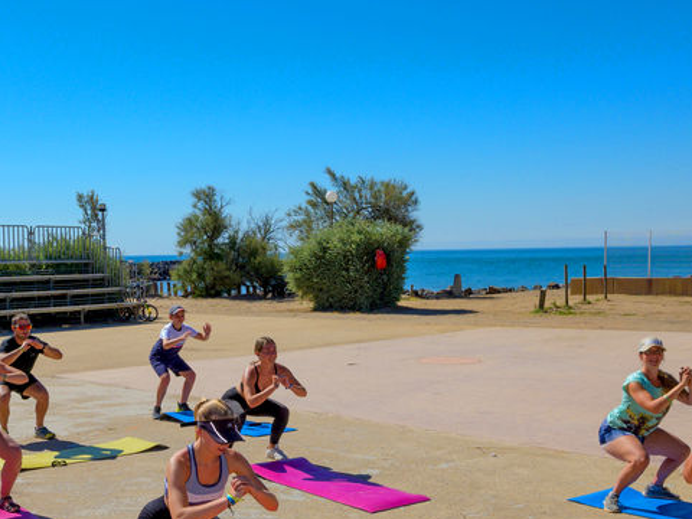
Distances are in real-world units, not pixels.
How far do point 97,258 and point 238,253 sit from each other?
11211 mm

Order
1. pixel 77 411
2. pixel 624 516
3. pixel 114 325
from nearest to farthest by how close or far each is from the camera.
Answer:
pixel 624 516 → pixel 77 411 → pixel 114 325

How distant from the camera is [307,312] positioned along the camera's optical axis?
32.5m

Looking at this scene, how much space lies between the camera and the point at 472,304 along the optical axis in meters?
36.8

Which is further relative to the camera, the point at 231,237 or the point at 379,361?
the point at 231,237

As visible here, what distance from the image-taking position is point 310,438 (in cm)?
1007

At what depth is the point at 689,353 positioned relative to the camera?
60.4 feet

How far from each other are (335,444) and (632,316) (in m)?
21.7

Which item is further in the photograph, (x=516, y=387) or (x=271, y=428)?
(x=516, y=387)

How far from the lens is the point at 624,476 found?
729 centimetres

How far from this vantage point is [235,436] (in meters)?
5.02

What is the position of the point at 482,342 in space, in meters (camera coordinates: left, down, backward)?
(-3.06, 1.93, -21.20)

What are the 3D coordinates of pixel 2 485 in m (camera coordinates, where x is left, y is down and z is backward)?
(2.72, 1.78, -6.81)

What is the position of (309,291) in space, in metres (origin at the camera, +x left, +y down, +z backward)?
(1.38, 1.20, -33.07)

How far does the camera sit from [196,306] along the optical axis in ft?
115

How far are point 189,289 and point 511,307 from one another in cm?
1410

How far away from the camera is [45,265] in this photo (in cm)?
2815

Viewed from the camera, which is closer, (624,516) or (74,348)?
(624,516)

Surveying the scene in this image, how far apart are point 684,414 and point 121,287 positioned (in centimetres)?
2149

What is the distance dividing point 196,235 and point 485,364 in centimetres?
2429

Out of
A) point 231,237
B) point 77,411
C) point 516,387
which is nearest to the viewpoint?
point 77,411

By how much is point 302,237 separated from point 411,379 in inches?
1089

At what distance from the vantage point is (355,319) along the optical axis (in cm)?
2891
